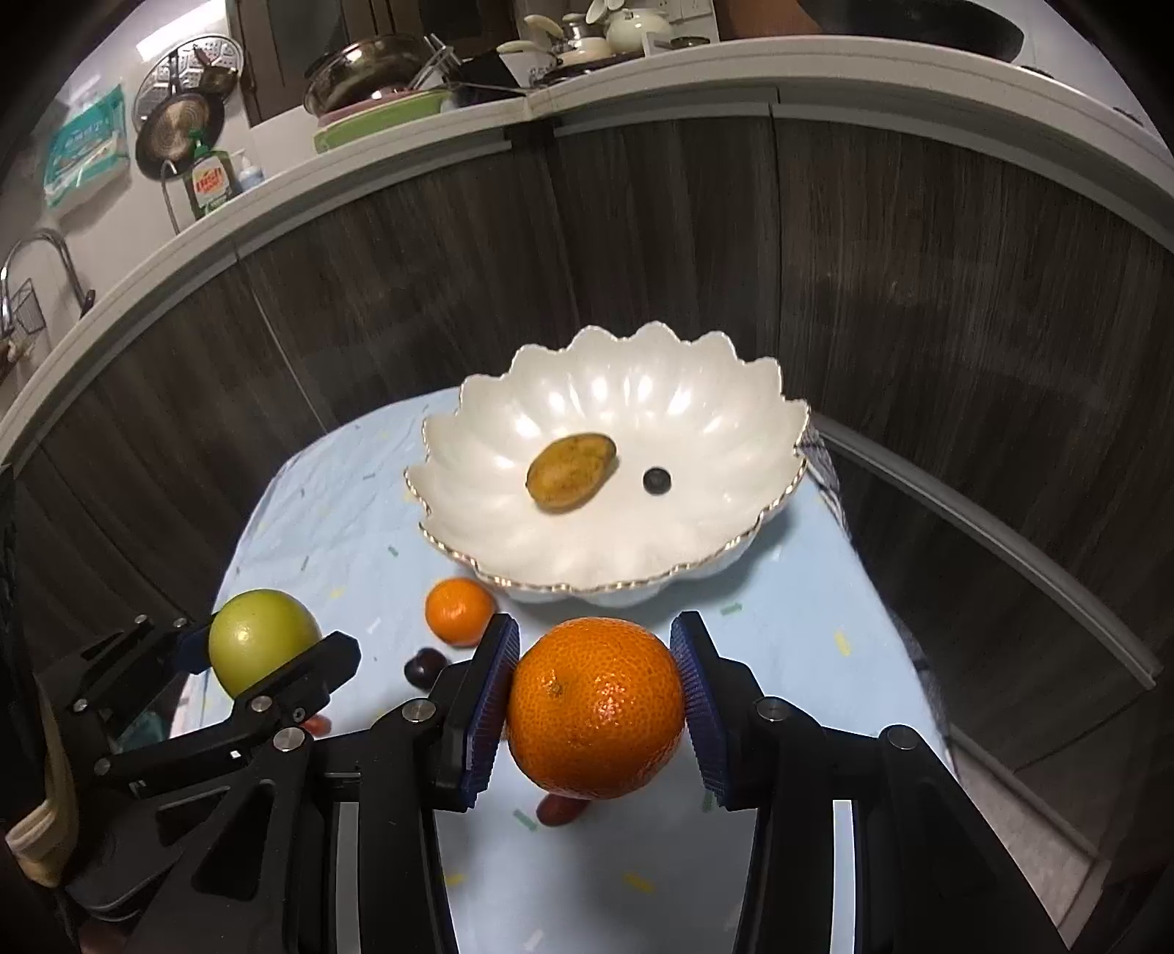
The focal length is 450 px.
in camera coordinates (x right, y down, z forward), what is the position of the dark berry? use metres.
(0.046, -0.018, 0.327)

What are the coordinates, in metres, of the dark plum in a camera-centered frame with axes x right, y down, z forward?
(-0.102, 0.099, 0.246)

